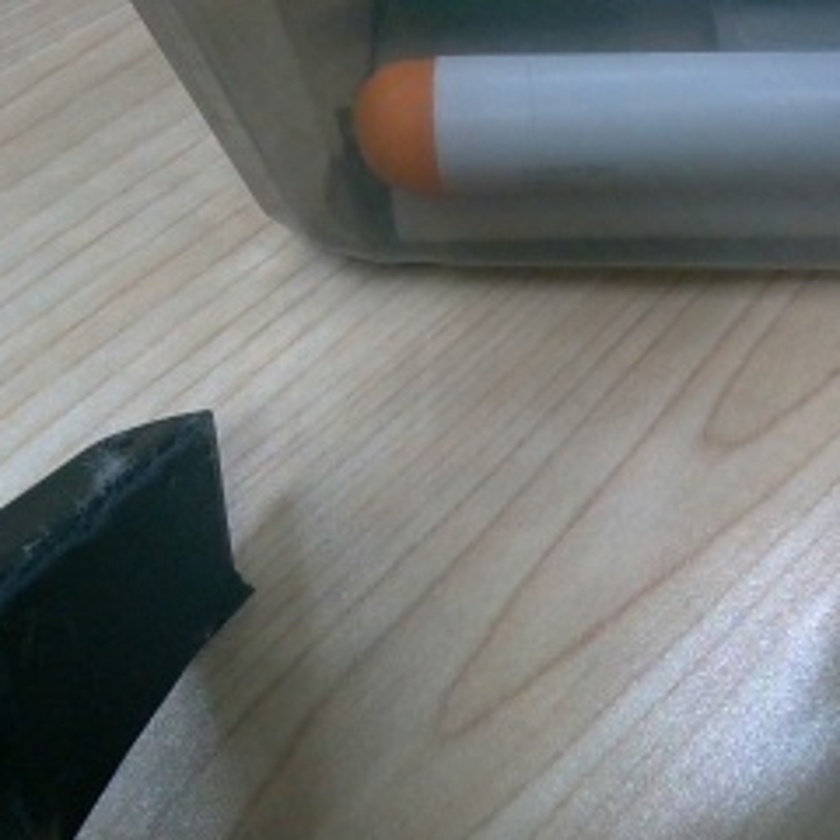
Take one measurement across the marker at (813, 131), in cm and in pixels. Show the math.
Actual size ≈ 1.4 cm
Edges: (813, 52), (814, 182)
Size in pixels = √((814 − 813)² + (182 − 52)²) = 130 px
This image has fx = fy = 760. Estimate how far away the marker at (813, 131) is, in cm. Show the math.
Depth = focal length × actual size / size in pixels = 760 × 1.4 / 130 = 8.2 cm
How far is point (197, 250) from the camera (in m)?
0.117
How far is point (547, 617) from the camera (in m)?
0.095
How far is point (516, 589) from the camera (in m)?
0.097
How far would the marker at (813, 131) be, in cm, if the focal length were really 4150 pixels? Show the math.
Depth = focal length × actual size / size in pixels = 4150 × 1.4 / 130 = 44.7 cm
